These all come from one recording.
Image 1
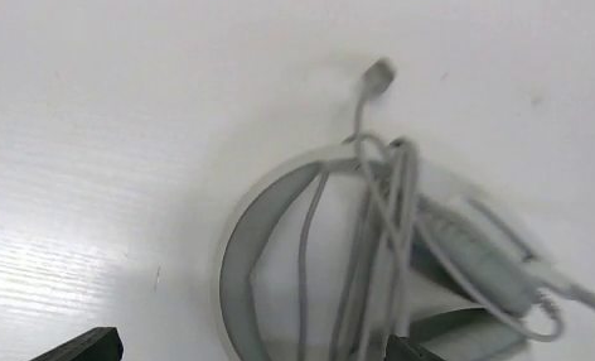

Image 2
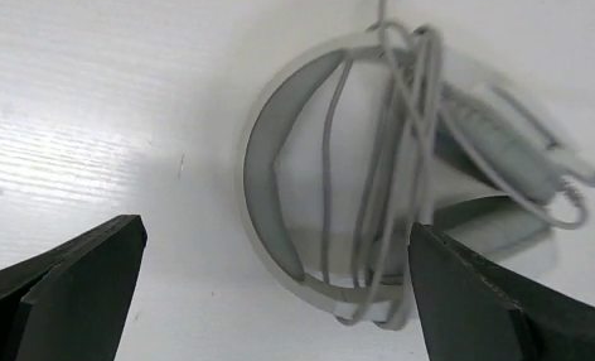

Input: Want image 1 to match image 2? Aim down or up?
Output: down
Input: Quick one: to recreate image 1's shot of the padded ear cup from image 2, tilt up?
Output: yes
